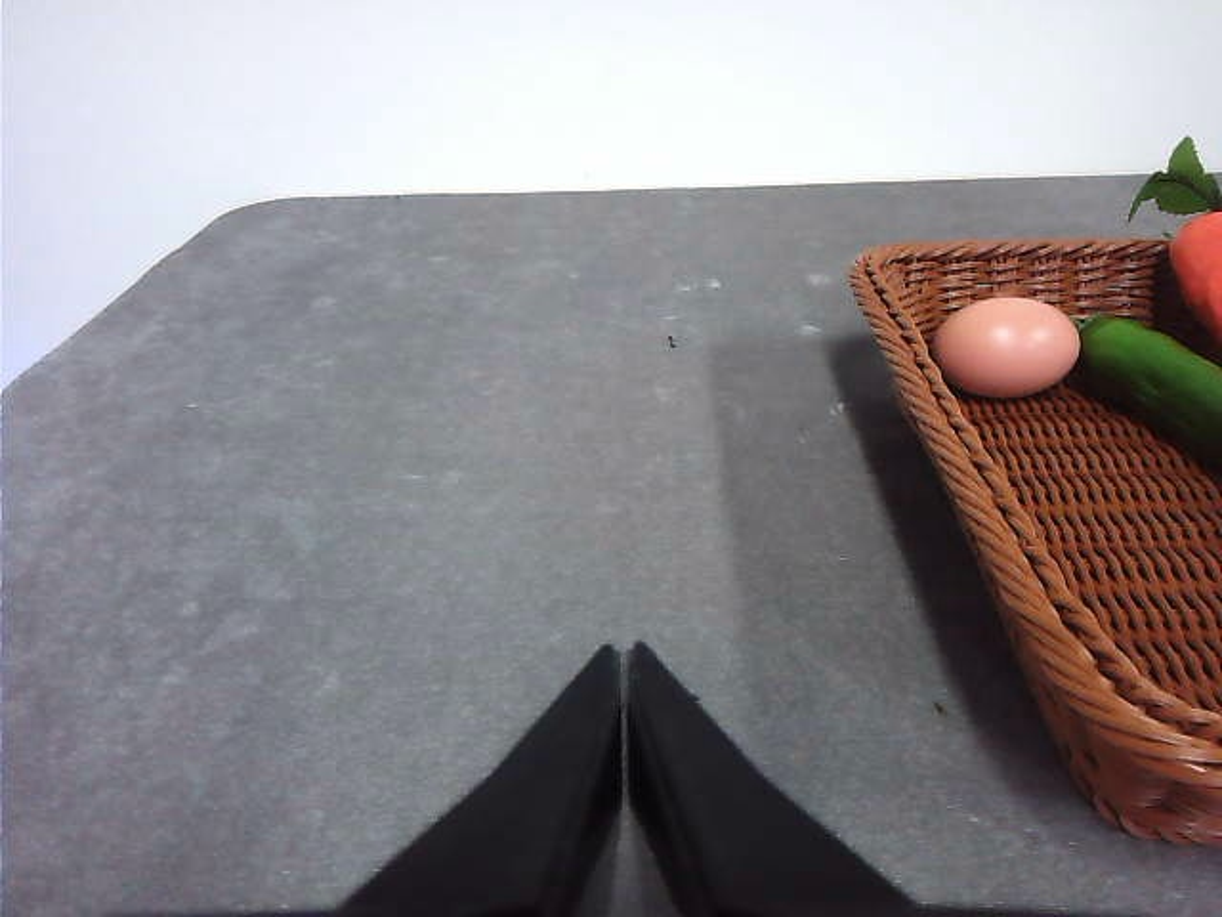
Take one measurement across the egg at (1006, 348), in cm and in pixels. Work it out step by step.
Physical size ≈ 4.3 cm
Endpoints: (1006, 297), (1006, 396)
Apparent size = 396 - 297 = 99 px
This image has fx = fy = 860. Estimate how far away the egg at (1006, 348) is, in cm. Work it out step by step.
Depth = focal length × physical size / apparent size = 860 × 4.3 / 99 = 37.4 cm
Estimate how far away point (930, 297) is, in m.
0.40
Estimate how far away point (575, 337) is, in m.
0.48
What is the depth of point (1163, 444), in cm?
34.8
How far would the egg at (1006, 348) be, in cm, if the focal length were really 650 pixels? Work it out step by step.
Depth = focal length × physical size / apparent size = 650 × 4.3 / 99 = 28.2 cm
